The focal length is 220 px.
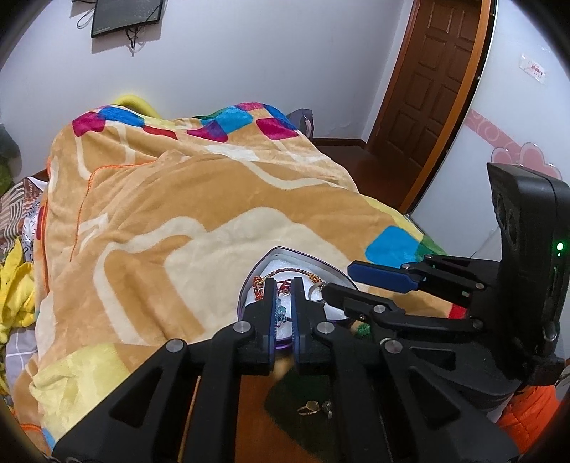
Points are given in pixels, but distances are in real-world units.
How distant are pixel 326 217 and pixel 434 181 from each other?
1.052 m

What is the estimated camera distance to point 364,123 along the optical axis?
6.301ft

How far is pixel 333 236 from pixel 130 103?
1.287 meters

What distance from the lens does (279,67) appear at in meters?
1.155

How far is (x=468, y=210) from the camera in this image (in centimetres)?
81.9

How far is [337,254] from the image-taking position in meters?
0.245

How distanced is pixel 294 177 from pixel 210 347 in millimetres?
293

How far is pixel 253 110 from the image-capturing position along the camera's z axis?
62.3 cm

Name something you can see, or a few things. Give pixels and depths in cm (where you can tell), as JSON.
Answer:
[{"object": "door", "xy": [434, 78], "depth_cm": 111.9}, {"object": "beads", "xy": [281, 310]}, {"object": "tin", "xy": [285, 251], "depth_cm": 20.7}]

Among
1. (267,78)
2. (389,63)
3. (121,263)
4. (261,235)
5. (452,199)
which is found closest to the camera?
(121,263)

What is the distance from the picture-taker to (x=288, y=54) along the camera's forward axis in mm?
1096

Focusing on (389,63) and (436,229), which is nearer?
(436,229)

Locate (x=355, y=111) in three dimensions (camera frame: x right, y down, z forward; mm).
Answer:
(647, -1092, 1741)

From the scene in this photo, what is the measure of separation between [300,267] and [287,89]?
4.931 ft

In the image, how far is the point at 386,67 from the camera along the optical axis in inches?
56.86

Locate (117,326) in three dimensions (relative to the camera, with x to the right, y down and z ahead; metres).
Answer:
(-0.141, 0.081, 0.130)

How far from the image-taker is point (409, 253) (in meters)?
0.261

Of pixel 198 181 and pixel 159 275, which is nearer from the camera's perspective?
pixel 159 275
